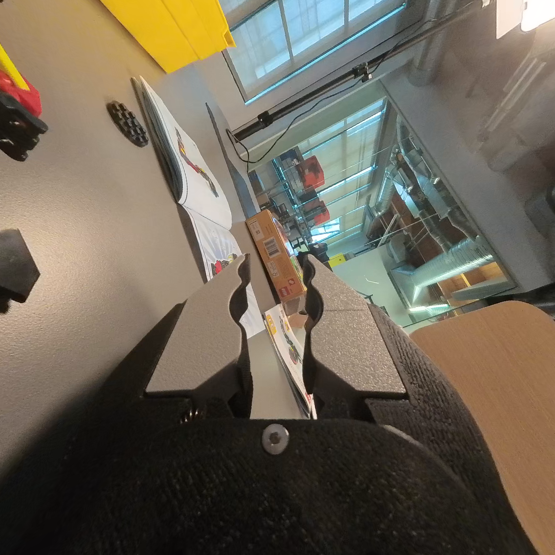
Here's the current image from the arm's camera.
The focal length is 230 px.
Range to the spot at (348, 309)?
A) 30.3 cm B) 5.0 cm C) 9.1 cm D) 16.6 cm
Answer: C) 9.1 cm
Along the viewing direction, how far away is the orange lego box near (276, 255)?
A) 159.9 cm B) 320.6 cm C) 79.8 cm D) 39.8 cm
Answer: D) 39.8 cm
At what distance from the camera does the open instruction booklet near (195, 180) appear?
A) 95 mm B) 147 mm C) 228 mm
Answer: C) 228 mm
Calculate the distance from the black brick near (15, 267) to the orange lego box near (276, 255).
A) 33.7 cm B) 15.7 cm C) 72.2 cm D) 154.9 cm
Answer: A) 33.7 cm
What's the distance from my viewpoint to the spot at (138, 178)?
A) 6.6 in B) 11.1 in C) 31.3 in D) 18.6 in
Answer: A) 6.6 in
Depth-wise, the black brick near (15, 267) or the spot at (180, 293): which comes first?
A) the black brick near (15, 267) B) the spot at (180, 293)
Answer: A) the black brick near (15, 267)
